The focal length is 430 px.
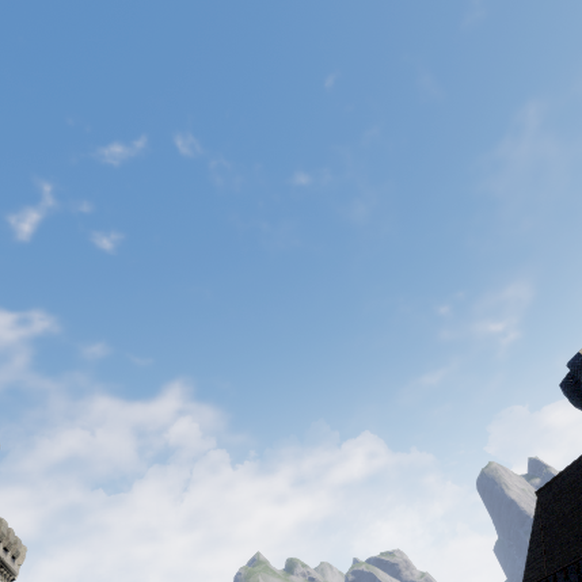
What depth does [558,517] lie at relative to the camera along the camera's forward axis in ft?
99.7

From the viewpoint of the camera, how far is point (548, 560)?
29.7 meters

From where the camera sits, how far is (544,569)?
1171 inches

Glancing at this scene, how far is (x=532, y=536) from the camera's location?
107 ft
